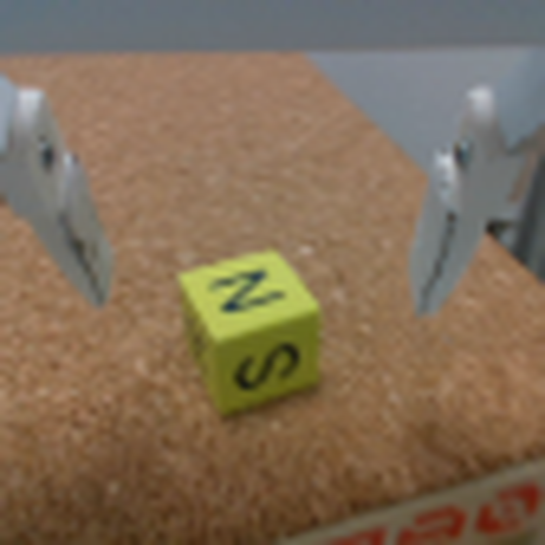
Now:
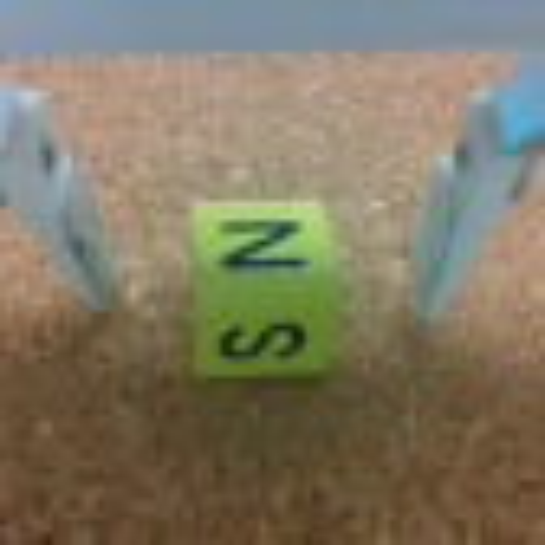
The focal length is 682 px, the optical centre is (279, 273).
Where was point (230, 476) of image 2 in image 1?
[276, 478]
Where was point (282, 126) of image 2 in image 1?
[207, 211]
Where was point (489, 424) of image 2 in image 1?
[453, 384]
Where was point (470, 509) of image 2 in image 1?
[462, 445]
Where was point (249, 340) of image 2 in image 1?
[257, 368]
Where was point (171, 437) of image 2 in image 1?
[218, 464]
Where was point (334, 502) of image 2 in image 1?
[362, 472]
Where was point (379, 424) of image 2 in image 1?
[373, 408]
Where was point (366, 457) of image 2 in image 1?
[373, 433]
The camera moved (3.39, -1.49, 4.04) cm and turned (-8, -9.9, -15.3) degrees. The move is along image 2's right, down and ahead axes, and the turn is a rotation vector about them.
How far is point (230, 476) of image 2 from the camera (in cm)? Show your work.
Same point in image 1: (276, 478)
Lens distortion: small
With the camera's turn undone = (276, 478) rotated by (8, 9.9, 15.3) degrees = (351, 387)
Disparity in x = 351 − 230 = 121 px
Pixels from centre = 351 − 279 = 72 px
Depth = (focal length × move right − pixels from centre × move ahead) / disparity = (682 × 3.39 − 72 × 4.04) / 121 = (2311.98 − 290.88) / 121 = 2021.1 / 121 = 16.7 cm
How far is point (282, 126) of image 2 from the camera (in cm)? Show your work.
Same point in image 1: (207, 211)
Lens distortion: small
With the camera's turn undone = (207, 211) rotated by (8, 9.9, 15.3) degrees = (356, 113)
Disparity in x = 356 − 282 = 74 px
Pixels from centre = 356 − 279 = 77 px
Depth = (focal length × move right − pixels from centre × move ahead) / disparity = (682 × 3.39 − 77 × 4.04) / 74 = (2311.98 − 311.08) / 74 = 2000.9 / 74 = 27.0 cm
